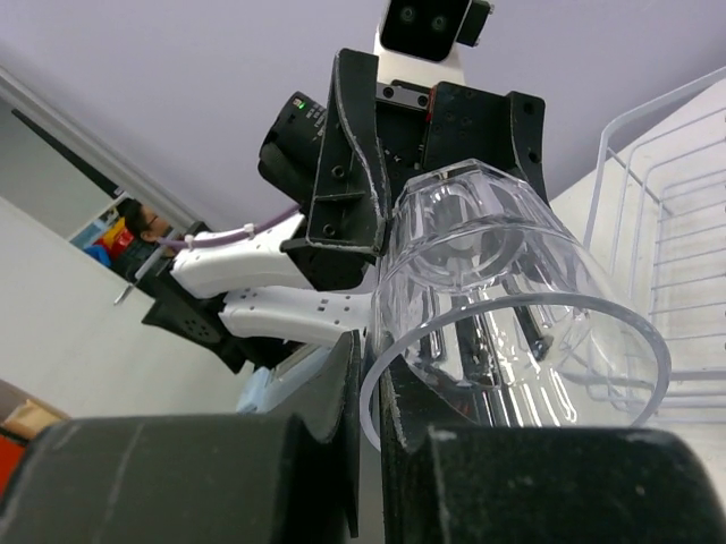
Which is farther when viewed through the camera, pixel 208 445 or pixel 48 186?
pixel 48 186

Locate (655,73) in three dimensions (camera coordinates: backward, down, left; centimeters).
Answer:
(-58.5, -27.4, -37.6)

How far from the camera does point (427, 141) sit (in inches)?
9.37

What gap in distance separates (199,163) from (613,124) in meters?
0.574

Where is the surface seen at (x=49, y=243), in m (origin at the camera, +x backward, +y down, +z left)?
(-2.474, -0.202, 1.812)

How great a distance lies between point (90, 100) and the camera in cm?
64.8

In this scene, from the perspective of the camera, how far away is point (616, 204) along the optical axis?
54.7 centimetres

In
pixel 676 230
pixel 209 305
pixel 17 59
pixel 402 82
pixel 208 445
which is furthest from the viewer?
pixel 17 59

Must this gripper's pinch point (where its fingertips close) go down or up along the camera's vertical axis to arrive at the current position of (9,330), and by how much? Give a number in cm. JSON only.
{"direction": "down", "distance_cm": 21.8}

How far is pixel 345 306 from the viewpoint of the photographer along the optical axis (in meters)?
0.488

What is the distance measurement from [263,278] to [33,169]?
3.124 meters

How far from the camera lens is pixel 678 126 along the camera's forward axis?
55.5 centimetres

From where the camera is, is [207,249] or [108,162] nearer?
[207,249]

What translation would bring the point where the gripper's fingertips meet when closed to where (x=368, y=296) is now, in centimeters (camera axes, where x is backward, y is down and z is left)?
(-34.2, 0.1, 0.3)

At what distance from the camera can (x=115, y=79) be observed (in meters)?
0.628

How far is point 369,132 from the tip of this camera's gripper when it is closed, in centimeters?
9.4

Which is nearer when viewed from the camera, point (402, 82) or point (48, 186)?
point (402, 82)

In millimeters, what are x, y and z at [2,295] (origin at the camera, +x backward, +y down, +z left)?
(-2104, 77, 1763)

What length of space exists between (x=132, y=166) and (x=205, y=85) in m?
0.189

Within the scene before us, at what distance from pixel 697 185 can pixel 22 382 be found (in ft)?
8.008

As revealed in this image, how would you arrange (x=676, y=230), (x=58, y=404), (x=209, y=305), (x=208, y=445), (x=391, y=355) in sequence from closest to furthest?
(x=208, y=445) → (x=391, y=355) → (x=676, y=230) → (x=209, y=305) → (x=58, y=404)

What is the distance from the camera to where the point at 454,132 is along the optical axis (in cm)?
23.9

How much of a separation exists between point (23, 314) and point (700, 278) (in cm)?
262.2

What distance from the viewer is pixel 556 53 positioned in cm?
57.8

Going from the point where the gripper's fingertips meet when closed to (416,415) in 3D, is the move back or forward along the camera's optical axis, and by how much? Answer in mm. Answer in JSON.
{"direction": "back", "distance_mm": 68}

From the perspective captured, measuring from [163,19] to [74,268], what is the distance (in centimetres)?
238.3

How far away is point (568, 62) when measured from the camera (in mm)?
584
